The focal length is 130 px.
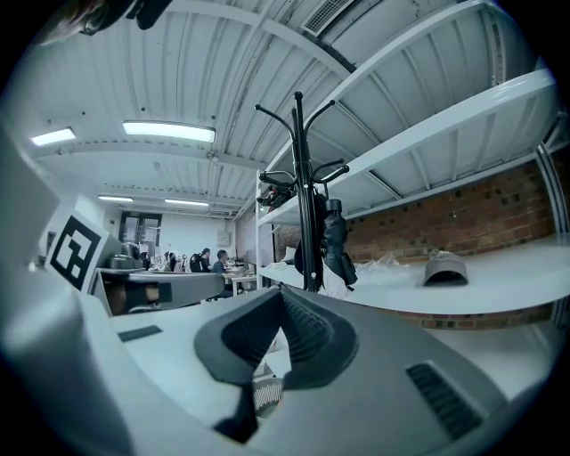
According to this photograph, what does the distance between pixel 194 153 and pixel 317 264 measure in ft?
8.134

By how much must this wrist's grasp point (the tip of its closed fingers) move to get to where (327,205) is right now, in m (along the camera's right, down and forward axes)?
(0.114, -0.102, 0.222)

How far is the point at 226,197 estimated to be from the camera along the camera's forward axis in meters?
3.827

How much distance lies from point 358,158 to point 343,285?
0.398 metres

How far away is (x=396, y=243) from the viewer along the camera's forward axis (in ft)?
2.486

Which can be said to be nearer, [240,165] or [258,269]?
[258,269]

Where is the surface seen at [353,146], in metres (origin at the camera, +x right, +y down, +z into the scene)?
(0.492, -0.562, 0.829)

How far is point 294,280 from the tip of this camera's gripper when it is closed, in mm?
626

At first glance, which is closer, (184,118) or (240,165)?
(184,118)

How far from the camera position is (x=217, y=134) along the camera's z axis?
1.674 meters

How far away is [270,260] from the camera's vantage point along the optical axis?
126.5 cm

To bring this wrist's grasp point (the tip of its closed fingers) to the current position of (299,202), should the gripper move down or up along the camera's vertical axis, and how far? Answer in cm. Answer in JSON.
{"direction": "up", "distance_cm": 11.9}

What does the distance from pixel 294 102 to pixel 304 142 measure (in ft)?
4.925

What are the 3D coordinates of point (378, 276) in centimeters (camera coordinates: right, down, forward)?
(36.2, 20.0, 43.7)

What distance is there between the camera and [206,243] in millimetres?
4249

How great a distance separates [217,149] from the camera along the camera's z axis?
1966mm

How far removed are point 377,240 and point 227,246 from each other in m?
4.556

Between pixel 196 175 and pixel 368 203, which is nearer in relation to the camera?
pixel 368 203

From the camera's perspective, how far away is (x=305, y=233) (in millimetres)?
372

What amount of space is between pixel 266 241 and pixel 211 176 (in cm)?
236.8

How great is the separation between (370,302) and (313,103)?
1.994 m

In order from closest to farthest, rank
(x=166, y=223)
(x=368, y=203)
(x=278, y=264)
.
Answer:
1. (x=368, y=203)
2. (x=278, y=264)
3. (x=166, y=223)

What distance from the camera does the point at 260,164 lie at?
8.003 feet

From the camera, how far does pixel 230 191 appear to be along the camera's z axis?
3.494 metres

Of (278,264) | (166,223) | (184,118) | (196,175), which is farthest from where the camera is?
(166,223)

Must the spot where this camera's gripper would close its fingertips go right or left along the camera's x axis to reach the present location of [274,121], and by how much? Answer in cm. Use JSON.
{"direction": "left", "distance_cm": 13.1}

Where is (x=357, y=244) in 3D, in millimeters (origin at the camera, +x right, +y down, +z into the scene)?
(601, 165, 1026)
